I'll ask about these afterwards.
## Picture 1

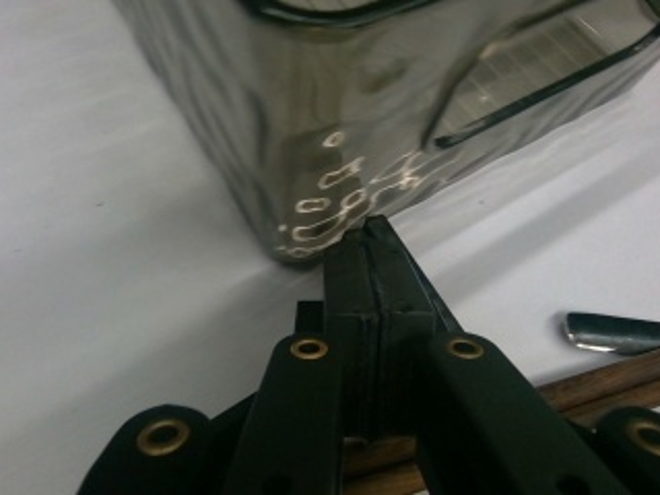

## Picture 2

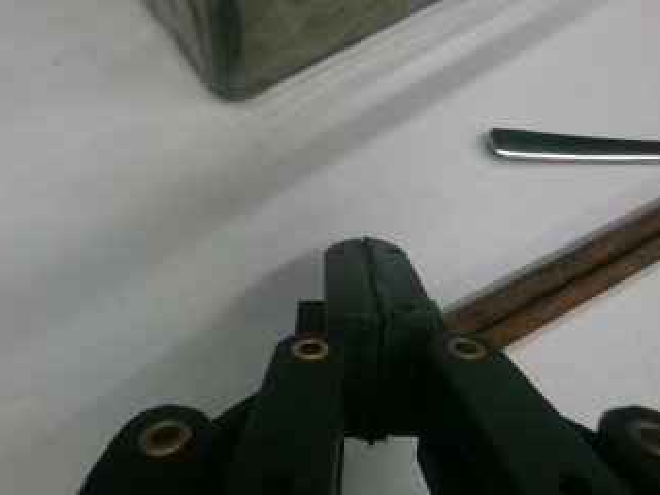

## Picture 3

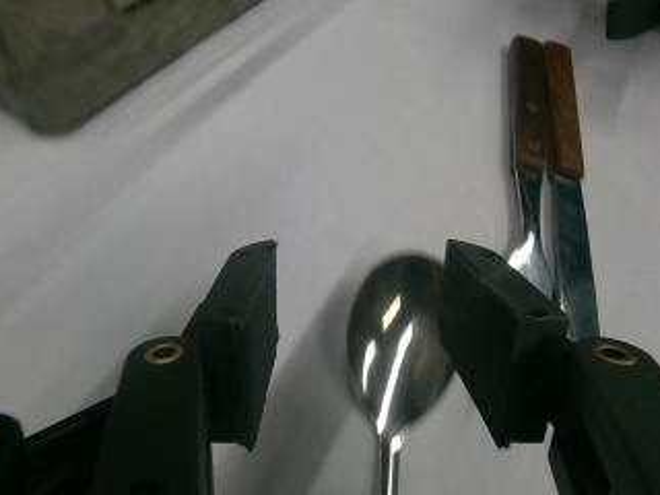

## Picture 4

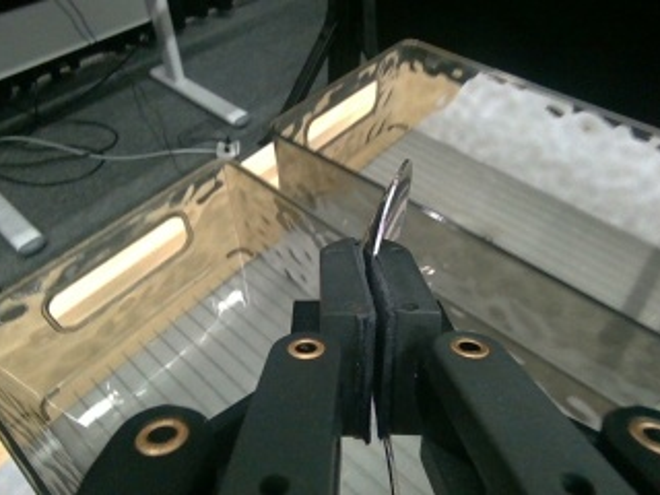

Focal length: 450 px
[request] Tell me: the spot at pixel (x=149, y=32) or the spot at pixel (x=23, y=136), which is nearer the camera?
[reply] The spot at pixel (x=23, y=136).
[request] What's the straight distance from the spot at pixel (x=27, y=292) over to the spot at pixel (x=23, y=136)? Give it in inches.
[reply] ~61.9 inches.
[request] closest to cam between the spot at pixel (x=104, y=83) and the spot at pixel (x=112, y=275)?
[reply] The spot at pixel (x=112, y=275).
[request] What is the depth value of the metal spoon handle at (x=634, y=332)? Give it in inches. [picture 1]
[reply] ~4.9 inches.
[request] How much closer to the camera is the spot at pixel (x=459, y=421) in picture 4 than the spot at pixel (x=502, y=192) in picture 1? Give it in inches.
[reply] 3.2 inches.
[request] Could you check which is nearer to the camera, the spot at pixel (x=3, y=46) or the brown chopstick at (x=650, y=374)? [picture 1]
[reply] The brown chopstick at (x=650, y=374).
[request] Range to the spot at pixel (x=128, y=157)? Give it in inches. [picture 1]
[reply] ~5.2 inches.
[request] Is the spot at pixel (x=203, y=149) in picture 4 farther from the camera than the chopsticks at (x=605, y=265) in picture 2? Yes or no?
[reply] Yes.
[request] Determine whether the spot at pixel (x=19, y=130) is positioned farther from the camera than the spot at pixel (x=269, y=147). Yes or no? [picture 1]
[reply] Yes.
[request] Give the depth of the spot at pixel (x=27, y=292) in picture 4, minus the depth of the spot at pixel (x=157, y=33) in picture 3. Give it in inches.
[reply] 1.0 inches.
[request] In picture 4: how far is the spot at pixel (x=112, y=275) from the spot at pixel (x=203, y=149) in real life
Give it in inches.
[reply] ~50.4 inches.
